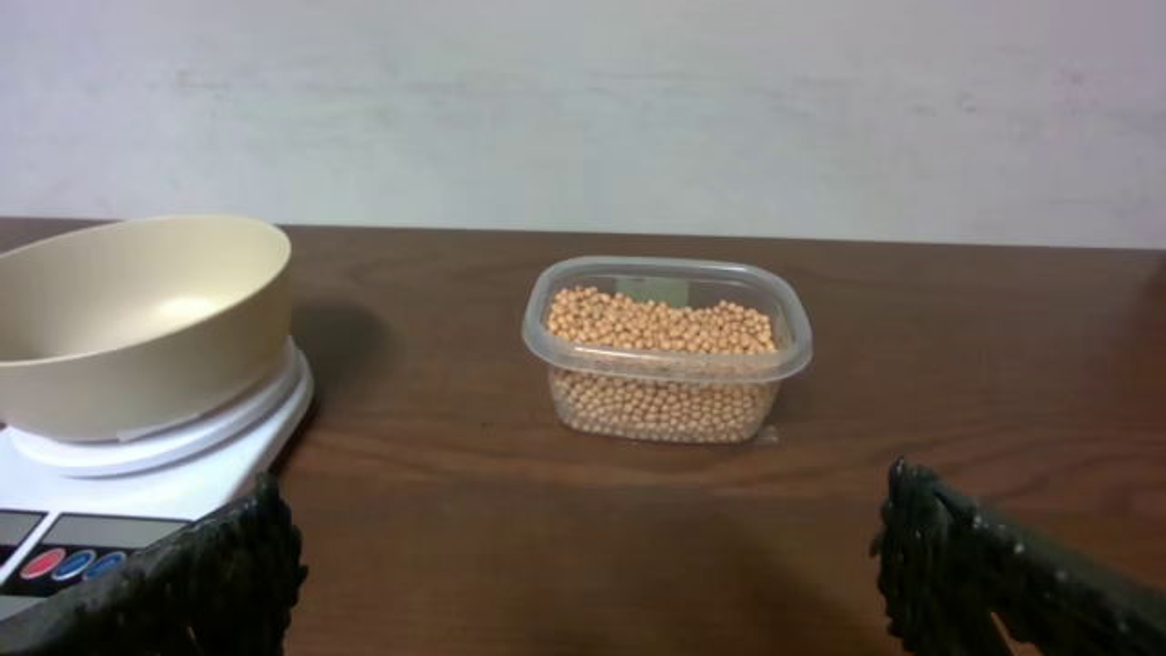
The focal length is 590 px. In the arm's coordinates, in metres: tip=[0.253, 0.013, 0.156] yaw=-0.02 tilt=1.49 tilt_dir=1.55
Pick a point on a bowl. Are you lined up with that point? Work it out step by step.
Bowl: pixel (148, 301)
Going straight down, the gripper lands: below the image
Error right in the image: about -0.276 m
Error up in the image: about 0.266 m
Image right, in the arm's axes = (cos(yaw), sin(yaw)) = (cos(-0.02), sin(-0.02)) = (1.000, -0.020)
Image up, in the arm's axes = (-sin(yaw), cos(yaw)) = (0.020, 1.000)
Move = error right * image right + error up * image up = -0.276 * (1.000, -0.020) + 0.266 * (0.020, 1.000) = (-0.271, 0.272) m
Target = tip + move = (0.253, 0.013) + (-0.271, 0.272) = (-0.018, 0.285) m
Distance to move = sqrt((-0.271)^2 + 0.272^2) = 0.384 m
Lined up (within 0.02 m)? 0.384 >= 0.02, so no
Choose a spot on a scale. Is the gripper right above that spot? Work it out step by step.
Scale: pixel (99, 498)
Going straight down, the gripper lands: below the image
Error right in the image: about -0.233 m
Error up in the image: about 0.138 m
Image right, in the arm's axes = (cos(yaw), sin(yaw)) = (cos(-0.02), sin(-0.02)) = (1.000, -0.020)
Image up, in the arm's axes = (-sin(yaw), cos(yaw)) = (0.020, 1.000)
Move = error right * image right + error up * image up = -0.233 * (1.000, -0.020) + 0.138 * (0.020, 1.000) = (-0.230, 0.143) m
Target = tip + move = (0.253, 0.013) + (-0.230, 0.143) = (0.023, 0.156) m
Distance to move = sqrt((-0.230)^2 + 0.143^2) = 0.271 m
Lined up (within 0.02 m)? 0.271 >= 0.02, so no
